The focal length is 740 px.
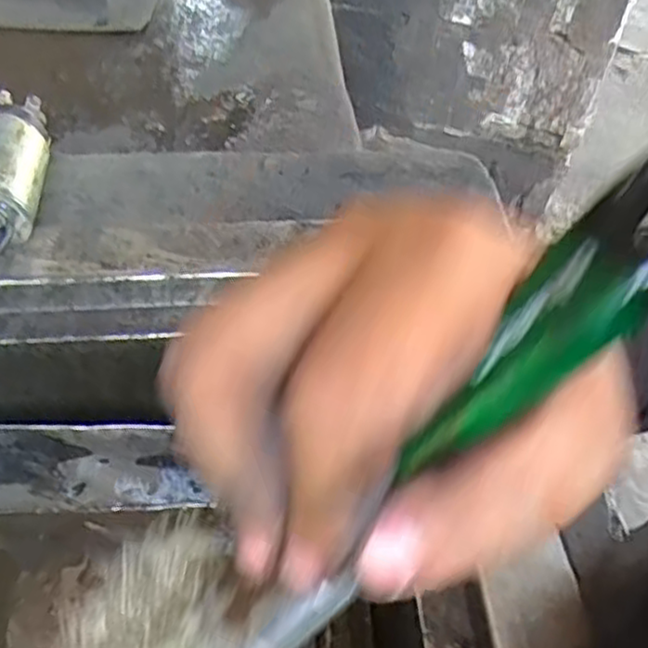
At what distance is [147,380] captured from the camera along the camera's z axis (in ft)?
1.743

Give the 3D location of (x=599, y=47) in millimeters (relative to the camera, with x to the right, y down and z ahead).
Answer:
(512, -513, 1395)

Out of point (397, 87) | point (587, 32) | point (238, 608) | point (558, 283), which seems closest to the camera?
point (558, 283)

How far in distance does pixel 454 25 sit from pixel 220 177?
1.066m

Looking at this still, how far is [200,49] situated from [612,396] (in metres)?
0.882

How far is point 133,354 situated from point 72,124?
0.413 metres

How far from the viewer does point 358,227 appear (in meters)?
0.135

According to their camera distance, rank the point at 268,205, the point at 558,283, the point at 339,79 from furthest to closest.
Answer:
the point at 339,79 → the point at 268,205 → the point at 558,283

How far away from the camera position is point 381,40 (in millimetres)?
1534

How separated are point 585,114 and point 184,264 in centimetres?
120.8

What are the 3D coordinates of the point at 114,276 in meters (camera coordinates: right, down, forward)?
(-0.137, -0.031, 0.489)

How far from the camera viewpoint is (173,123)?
0.824 metres

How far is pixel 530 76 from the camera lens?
1462 mm

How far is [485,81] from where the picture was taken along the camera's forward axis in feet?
4.974

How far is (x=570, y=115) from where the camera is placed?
1.471 m

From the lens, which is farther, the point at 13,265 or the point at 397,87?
the point at 397,87

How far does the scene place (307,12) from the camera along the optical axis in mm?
1009

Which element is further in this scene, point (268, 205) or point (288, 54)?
point (288, 54)

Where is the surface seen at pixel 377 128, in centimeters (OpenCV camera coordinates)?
(11.8, -42.9, 164.9)

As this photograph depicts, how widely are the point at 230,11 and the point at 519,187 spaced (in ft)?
2.784

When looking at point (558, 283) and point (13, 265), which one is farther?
point (13, 265)

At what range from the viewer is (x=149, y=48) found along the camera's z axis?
912 mm

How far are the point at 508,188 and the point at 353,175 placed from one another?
1.133 m
